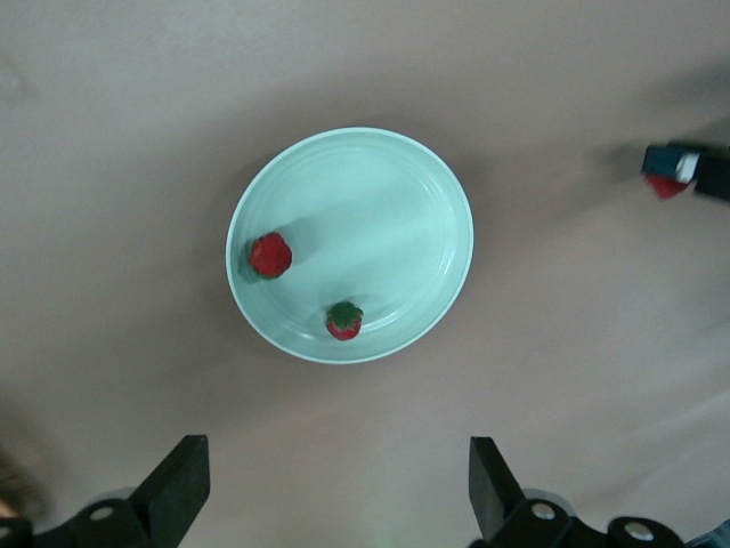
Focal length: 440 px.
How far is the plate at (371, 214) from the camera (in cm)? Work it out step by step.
True span ≈ 19.5 cm
Opposite edges: (261, 334), (437, 158)
Span in pixels = sqrt((437 - 261)^2 + (334 - 158)^2) = 249 px
Depth = focal length * true span / span in pixels = 440 * 19.5 / 249 = 34.5 cm
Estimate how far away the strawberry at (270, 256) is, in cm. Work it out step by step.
True span ≈ 3.1 cm
Opposite edges: (258, 238), (281, 273)
Span in pixels = sqrt((281 - 258)^2 + (273 - 238)^2) = 42 px
Depth = focal length * true span / span in pixels = 440 * 3.1 / 42 = 32.5 cm
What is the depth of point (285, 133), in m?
0.321
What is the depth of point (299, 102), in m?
0.315
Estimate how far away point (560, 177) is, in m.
0.391
